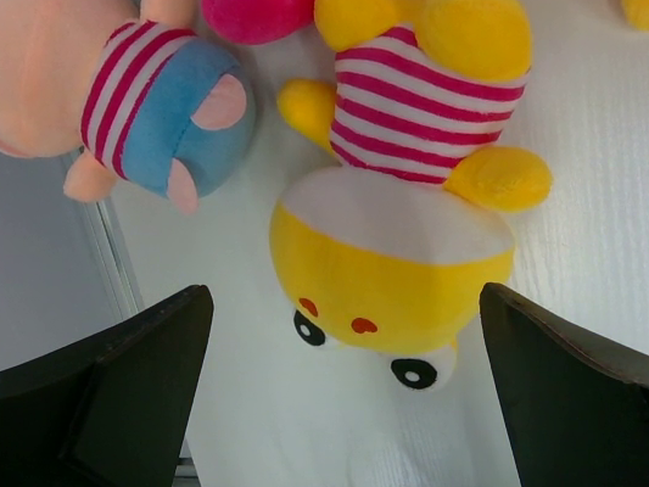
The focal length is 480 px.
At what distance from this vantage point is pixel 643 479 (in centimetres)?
6.6

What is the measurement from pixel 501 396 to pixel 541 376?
3.1 centimetres

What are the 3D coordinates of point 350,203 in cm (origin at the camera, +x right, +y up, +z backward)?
(1.1, 1.7, -21.0)

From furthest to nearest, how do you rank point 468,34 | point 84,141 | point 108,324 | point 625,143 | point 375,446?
point 108,324 → point 375,446 → point 84,141 → point 625,143 → point 468,34

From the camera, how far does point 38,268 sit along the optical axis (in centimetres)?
36.3

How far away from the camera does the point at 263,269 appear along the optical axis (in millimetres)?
314

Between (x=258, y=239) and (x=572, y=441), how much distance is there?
242mm

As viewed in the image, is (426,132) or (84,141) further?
(84,141)

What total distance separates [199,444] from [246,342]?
0.106m

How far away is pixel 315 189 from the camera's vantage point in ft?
0.736

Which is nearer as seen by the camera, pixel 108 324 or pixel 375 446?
pixel 375 446

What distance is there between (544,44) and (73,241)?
1.200ft

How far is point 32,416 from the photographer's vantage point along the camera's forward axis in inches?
2.67

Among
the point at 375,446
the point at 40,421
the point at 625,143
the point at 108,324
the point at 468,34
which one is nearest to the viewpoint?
the point at 40,421

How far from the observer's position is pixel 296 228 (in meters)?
0.222

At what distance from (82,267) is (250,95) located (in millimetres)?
236

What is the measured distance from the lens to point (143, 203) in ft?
1.084

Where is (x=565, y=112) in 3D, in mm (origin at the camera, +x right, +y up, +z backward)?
(122, 66, -235)

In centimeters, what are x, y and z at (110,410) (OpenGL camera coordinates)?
(-3.9, -3.1, -8.9)

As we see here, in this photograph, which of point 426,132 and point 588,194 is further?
point 588,194

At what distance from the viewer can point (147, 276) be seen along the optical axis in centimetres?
34.5

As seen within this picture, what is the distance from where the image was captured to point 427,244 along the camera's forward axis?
19.9cm

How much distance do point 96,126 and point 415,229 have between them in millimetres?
168
